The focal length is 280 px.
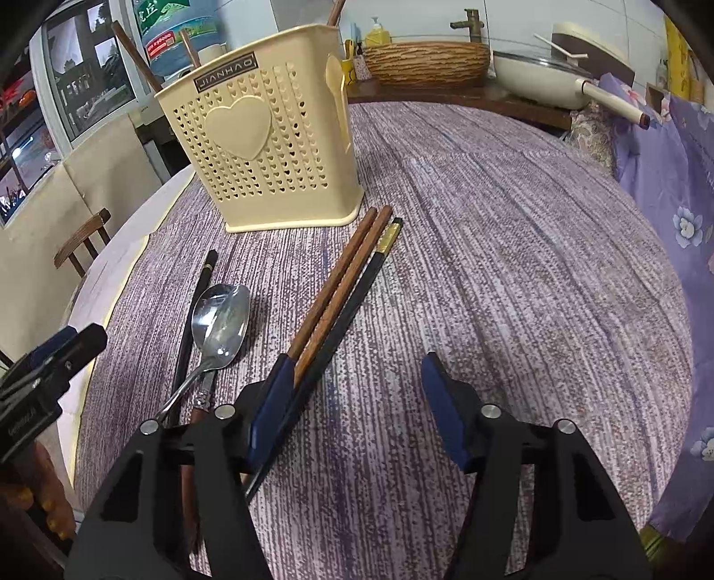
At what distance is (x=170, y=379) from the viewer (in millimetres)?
148

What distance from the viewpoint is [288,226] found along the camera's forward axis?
0.740 ft

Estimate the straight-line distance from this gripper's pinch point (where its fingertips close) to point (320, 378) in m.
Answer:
0.024

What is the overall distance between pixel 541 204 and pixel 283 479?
0.276 metres

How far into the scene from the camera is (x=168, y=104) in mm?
136

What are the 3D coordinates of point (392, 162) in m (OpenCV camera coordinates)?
(0.038, -0.137, 0.276)

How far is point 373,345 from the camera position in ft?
0.476

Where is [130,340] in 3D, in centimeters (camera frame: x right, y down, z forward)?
(-20.1, 4.6, 17.7)

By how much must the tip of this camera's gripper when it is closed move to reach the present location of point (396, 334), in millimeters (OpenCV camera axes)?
(20, -11, 17)

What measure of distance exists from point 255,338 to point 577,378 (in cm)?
18.9

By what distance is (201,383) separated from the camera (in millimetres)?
143

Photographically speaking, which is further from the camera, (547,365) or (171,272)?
(171,272)

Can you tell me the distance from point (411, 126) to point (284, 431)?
41.6cm

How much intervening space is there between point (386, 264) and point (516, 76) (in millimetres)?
638

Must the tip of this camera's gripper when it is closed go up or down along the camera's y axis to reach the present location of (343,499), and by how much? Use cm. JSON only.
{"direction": "down", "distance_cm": 5.7}

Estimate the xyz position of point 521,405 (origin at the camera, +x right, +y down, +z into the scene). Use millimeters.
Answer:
(79, 57, 107)

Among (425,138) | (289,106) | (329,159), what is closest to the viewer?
(289,106)

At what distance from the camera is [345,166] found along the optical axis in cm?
19.3

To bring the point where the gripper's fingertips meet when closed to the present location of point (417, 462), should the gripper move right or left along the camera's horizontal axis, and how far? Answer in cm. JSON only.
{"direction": "right", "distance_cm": 2.5}

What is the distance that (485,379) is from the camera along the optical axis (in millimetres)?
120

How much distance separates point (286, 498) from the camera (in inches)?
3.83

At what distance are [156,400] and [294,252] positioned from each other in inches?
5.97

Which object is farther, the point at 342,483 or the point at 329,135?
the point at 329,135

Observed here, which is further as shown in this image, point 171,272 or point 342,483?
point 171,272

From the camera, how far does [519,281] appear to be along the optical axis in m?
0.153

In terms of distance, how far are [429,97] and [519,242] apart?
55.8cm

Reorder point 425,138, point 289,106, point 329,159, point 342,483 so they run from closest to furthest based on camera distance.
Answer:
point 342,483
point 289,106
point 329,159
point 425,138
